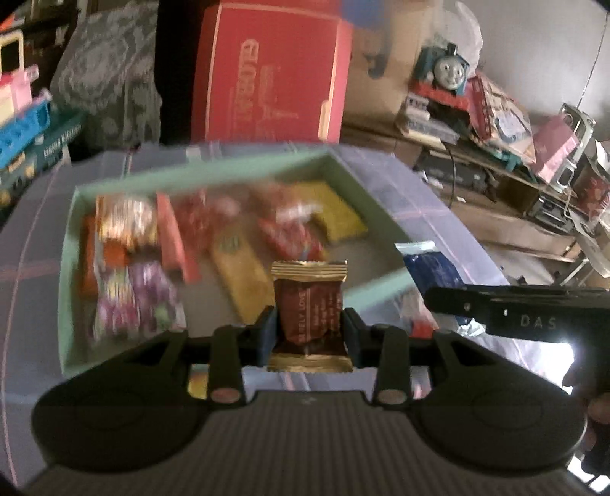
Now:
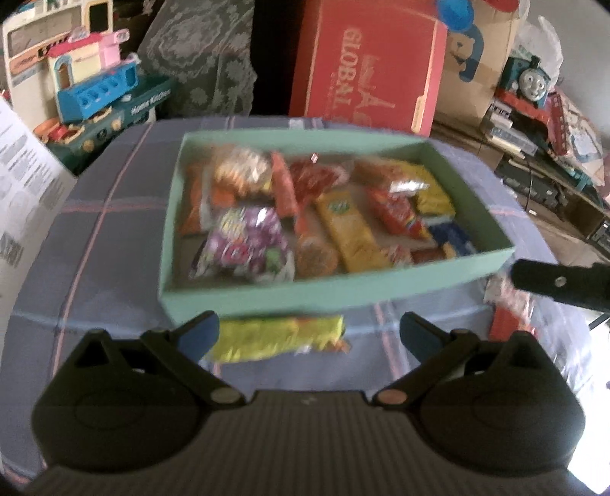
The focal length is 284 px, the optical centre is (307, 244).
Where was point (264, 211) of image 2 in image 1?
[148, 266]
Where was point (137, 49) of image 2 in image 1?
[50, 83]
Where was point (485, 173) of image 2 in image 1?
[401, 171]
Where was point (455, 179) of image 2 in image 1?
[358, 191]
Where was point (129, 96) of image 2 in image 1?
[41, 138]
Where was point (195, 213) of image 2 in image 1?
[91, 274]
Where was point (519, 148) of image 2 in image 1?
[438, 138]
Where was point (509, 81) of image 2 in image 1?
[424, 72]
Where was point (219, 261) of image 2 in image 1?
[110, 328]
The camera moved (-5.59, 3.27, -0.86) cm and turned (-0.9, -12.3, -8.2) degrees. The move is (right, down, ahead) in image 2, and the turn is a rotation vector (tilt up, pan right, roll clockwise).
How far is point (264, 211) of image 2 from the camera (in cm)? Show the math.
Same point in image 1: (148, 266)
Lens distortion: too large to triangulate
Depth ~ 27.7 cm
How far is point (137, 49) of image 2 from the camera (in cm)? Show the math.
Same point in image 1: (50, 83)
Lens distortion: too large to triangulate
Depth ~ 77.0 cm
